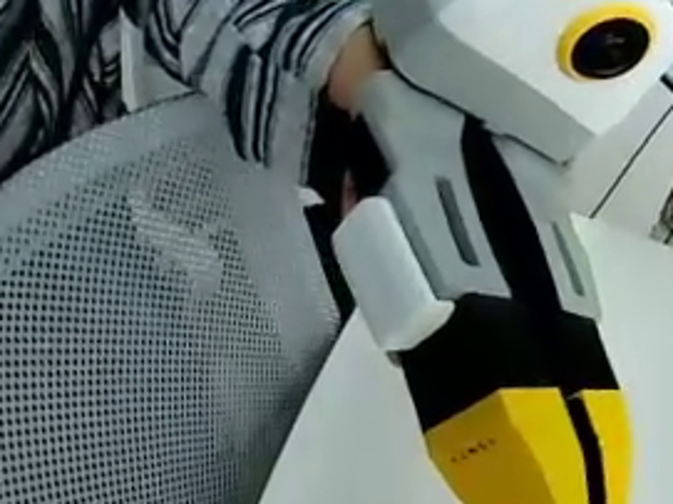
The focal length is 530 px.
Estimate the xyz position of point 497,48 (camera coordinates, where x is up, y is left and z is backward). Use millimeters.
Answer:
(53, -35, -123)

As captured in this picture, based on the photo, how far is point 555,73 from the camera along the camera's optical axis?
0.13 metres

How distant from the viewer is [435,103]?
138 mm

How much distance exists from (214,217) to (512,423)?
0.21 metres

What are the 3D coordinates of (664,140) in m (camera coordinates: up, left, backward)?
(0.473, -1.132, -1.639)

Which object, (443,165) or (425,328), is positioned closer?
(425,328)

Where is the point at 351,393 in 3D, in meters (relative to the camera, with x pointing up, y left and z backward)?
(-0.077, -0.007, -0.284)

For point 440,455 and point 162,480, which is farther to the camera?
point 162,480

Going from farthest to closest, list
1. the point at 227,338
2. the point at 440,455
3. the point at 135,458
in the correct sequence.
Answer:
1. the point at 227,338
2. the point at 135,458
3. the point at 440,455

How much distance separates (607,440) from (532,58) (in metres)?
0.10

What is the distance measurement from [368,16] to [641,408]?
27.8 centimetres

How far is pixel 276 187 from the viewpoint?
12.31 inches

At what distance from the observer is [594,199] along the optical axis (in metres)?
1.90

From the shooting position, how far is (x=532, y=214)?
0.15m

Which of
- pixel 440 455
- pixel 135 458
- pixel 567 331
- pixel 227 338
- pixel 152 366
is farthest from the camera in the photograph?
pixel 227 338

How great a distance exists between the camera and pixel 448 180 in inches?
4.97

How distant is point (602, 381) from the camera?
0.12 meters

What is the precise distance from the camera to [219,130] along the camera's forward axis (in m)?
0.28

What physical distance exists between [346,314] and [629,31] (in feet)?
0.88

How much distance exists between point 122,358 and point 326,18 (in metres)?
0.15

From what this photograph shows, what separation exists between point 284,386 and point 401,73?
205mm

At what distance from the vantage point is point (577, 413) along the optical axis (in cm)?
11.3

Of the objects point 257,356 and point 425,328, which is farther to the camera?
point 257,356
